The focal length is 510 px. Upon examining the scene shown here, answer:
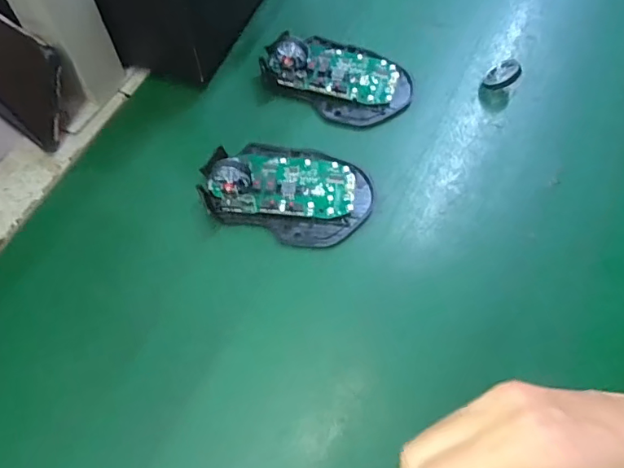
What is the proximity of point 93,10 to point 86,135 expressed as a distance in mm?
92

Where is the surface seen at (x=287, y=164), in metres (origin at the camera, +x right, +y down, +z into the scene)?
(-0.019, -0.050, 0.364)

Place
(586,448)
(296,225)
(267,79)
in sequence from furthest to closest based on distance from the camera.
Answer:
(267,79), (296,225), (586,448)

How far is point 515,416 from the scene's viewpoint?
189 mm

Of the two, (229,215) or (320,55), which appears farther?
(320,55)

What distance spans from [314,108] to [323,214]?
0.101m

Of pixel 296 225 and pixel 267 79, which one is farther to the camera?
pixel 267 79

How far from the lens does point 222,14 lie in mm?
434

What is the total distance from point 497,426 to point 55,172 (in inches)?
13.17

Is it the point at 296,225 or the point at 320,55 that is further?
the point at 320,55

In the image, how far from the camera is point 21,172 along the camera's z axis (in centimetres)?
36.8

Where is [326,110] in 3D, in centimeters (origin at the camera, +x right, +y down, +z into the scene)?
(1.0, -9.6, 39.7)

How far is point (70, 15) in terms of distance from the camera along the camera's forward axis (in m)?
0.333

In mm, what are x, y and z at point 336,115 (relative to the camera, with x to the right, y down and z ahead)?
(18, -92, 394)

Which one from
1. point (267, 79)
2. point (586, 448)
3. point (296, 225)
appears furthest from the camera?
point (267, 79)

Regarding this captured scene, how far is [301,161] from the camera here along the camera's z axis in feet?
1.198

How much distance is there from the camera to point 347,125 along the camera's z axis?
1.292 feet

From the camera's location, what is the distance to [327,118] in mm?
396

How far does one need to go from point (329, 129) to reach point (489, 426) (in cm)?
25.9

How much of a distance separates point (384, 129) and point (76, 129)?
0.239 metres

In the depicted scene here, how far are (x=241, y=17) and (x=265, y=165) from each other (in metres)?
0.160

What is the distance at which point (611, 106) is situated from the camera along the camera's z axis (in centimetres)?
43.9

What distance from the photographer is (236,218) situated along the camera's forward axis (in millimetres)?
345
